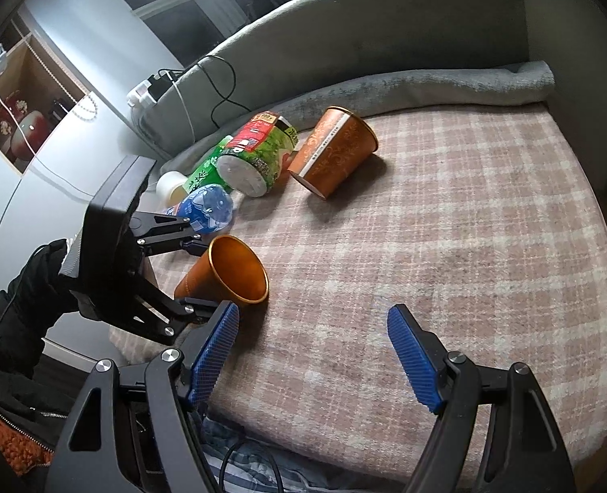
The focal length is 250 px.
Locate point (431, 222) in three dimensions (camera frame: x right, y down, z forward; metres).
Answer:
(0.108, -0.020, 0.190)

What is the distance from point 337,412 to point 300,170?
213mm

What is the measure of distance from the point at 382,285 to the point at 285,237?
0.406 feet

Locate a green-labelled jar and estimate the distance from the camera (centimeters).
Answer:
(256, 154), 27.3 centimeters

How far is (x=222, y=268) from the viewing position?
0.235m

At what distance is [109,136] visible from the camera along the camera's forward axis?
47.0cm

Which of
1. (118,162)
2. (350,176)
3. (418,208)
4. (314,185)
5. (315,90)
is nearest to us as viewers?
(418,208)

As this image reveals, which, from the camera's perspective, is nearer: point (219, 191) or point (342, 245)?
point (342, 245)

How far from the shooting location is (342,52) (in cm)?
26.7

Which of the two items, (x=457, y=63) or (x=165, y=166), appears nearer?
(x=457, y=63)

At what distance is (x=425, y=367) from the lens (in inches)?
2.78

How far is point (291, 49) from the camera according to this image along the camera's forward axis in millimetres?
282

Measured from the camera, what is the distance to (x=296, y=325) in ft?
0.676

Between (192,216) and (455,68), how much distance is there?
416 millimetres

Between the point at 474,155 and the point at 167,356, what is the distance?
11.13 inches

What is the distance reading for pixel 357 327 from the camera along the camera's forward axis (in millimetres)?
178

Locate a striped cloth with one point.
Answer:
(260,479)

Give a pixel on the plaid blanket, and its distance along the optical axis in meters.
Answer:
(470,237), 0.164 meters

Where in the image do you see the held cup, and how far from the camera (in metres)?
(228, 271), 0.238 metres

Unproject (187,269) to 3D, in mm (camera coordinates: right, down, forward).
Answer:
(-170, 34, 337)

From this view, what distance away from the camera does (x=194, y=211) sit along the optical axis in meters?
0.300
